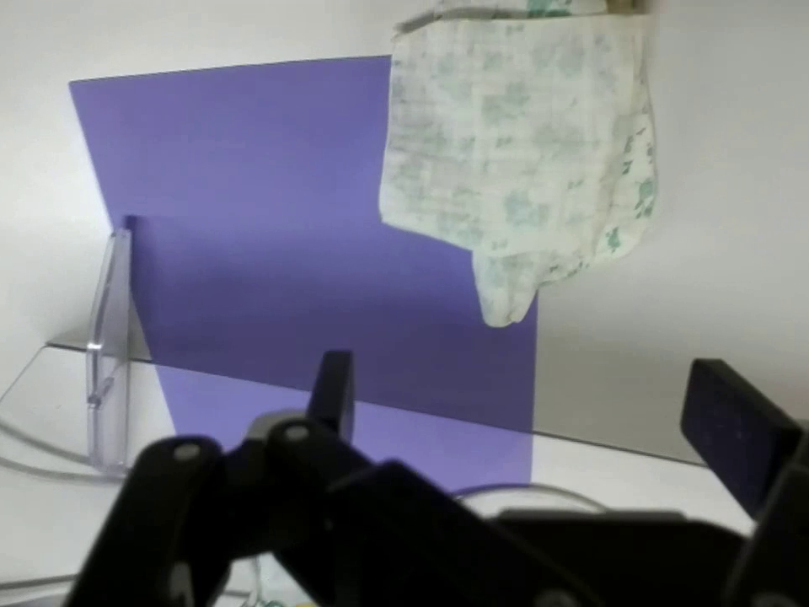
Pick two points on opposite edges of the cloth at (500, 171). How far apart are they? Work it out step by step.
Physical span ≈ 16.1 cm
Edge pixels: (383, 174), (654, 168)
Span in pixels = √((654 - 383)² + (174 - 168)²) = 271 px
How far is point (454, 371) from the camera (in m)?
0.43
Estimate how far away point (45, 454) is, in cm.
44.3
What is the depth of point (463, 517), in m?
0.09
